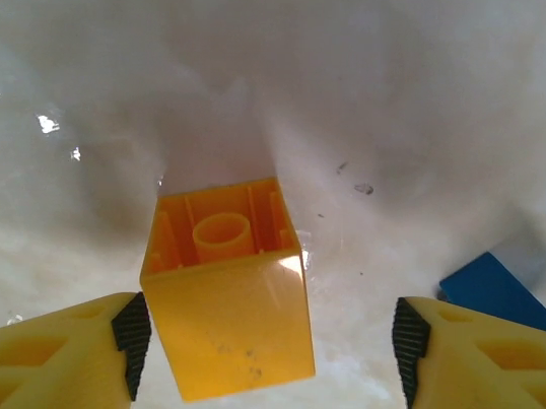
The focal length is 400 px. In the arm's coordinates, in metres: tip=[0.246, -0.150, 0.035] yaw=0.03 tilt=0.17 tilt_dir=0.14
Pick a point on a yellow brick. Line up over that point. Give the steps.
Yellow brick: at (226, 287)
Spot straight below the gripper: (271, 314)
Offset right in the picture ~ -0.011 m
Offset up in the picture ~ 0.016 m
Picture right, in the arm's axes = (cos(yaw), sin(yaw)) = (cos(0.03), sin(0.03)) = (1.000, 0.030)
Picture up, in the arm's axes = (-sin(yaw), cos(yaw)) = (-0.030, 1.000)
Move = offset right * picture right + offset up * picture up = -0.011 * (1.000, 0.030) + 0.016 * (-0.030, 1.000) = (-0.011, 0.016) m
Target = tip + move = (0.246, -0.150) + (-0.011, 0.016) = (0.235, -0.134) m
Distance to move = sqrt((-0.011)**2 + 0.016**2) = 0.019 m
Lined up already (within 0.02 m)? 0.019 < 0.02, so yes
